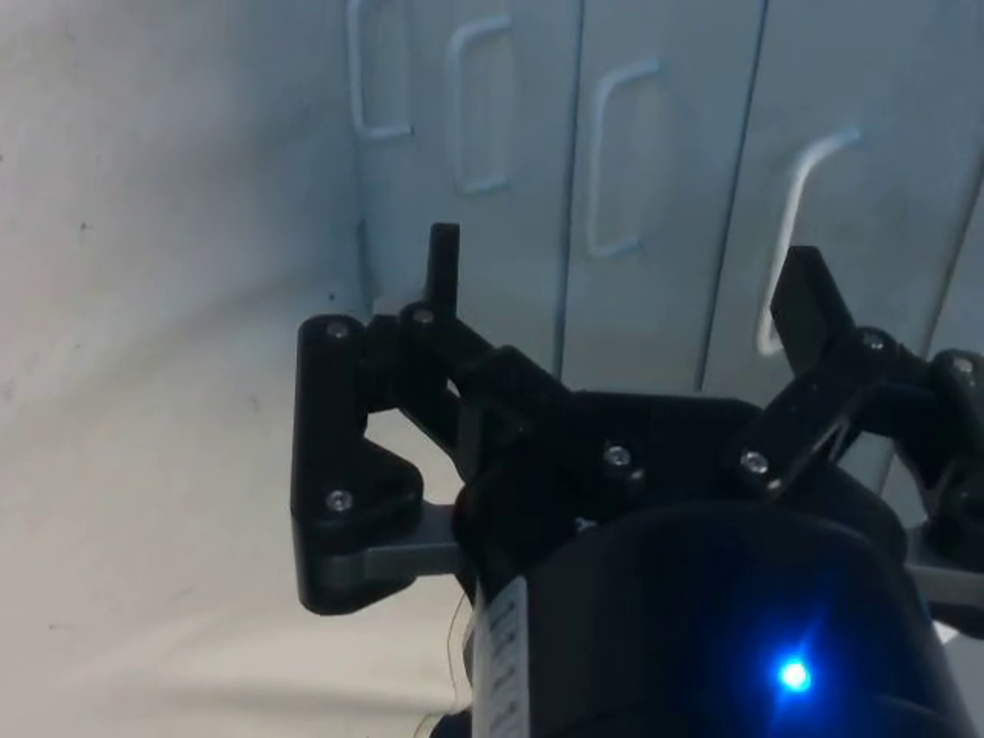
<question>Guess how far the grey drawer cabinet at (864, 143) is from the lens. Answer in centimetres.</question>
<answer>Roughly 26.3 centimetres</answer>
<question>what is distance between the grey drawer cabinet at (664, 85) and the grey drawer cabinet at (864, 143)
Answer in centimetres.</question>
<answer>Roughly 7.5 centimetres</answer>
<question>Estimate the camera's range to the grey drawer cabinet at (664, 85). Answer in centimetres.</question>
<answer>Roughly 31.2 centimetres</answer>
